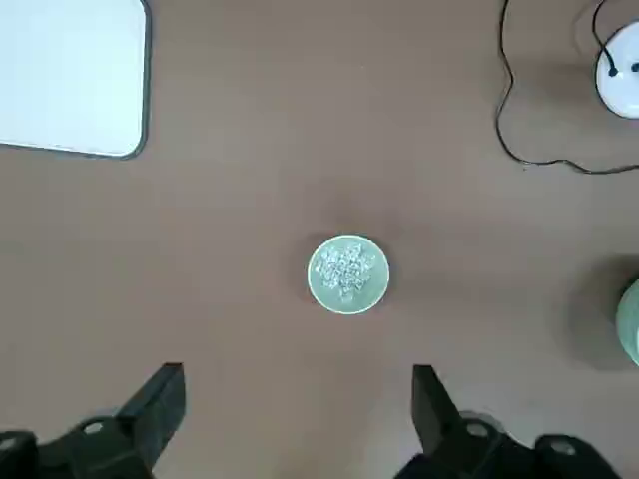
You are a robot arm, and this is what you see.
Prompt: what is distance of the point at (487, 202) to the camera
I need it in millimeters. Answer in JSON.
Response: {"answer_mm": 607}

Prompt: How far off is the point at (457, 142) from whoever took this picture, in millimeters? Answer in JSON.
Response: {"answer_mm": 593}

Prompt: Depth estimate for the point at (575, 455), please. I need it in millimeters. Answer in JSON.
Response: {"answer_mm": 86}

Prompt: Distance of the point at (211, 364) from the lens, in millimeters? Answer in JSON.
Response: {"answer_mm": 652}

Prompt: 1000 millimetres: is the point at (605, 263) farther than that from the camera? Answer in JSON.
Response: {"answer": false}

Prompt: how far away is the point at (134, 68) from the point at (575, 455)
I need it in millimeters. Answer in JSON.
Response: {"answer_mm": 668}

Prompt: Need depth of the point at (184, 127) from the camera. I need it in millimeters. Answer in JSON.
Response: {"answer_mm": 591}

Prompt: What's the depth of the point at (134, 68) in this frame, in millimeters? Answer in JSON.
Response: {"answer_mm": 572}

